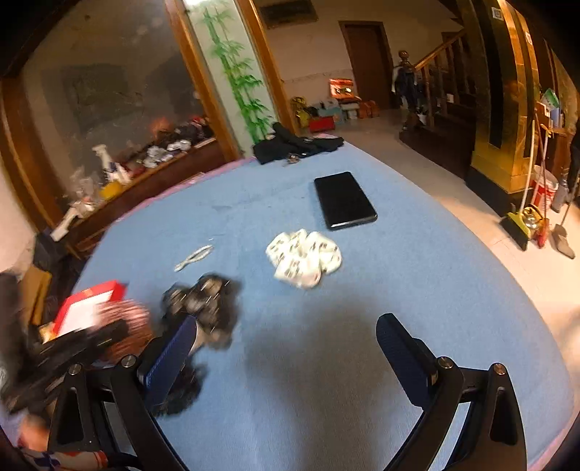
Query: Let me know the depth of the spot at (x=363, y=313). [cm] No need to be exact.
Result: 21 centimeters
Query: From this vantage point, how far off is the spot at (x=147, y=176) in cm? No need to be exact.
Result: 75 centimeters
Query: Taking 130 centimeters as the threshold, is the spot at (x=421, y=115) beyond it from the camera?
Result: yes
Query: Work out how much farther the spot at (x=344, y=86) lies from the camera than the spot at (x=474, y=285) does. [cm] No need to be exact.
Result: 309 centimeters
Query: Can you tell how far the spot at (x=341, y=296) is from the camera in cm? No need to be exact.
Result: 24 centimeters
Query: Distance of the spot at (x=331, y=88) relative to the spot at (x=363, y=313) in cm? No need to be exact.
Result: 443 centimeters
